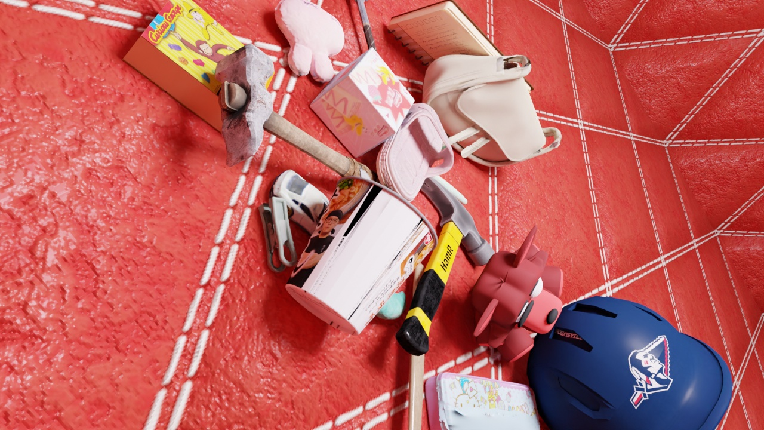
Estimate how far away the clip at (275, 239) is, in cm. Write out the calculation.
Edges: (270, 197), (284, 268)
Real span across the line of sight ≈ 7.5 cm
Span in the image = √((284 - 270)² + (268 - 197)²) = 72 px
Focal length ≈ 550 px
Distance = focal length × real span / span in the image = 550 × 7.5 / 72 = 57.3 cm
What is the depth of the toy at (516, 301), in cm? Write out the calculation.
Edges: (531, 229), (530, 349)
Real span across the line of sight ≈ 16.1 cm
Span in the image = √((531 - 530)² + (349 - 229)²) = 120 px
Distance = focal length × real span / span in the image = 550 × 16.1 / 120 = 73.8 cm
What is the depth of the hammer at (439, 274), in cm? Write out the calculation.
Edges: (440, 177), (409, 353)
Real span across the line of sight ≈ 23.3 cm
Span in the image = √((440 - 409)² + (353 - 177)²) = 179 px
Distance = focal length × real span / span in the image = 550 × 23.3 / 179 = 71.6 cm
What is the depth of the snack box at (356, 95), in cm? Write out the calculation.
Edges: (330, 130), (397, 77)
Real span across the line of sight ≈ 11.3 cm
Span in the image = √((397 - 330)² + (130 - 77)²) = 85 px
Distance = focal length × real span / span in the image = 550 × 11.3 / 85 = 73.1 cm
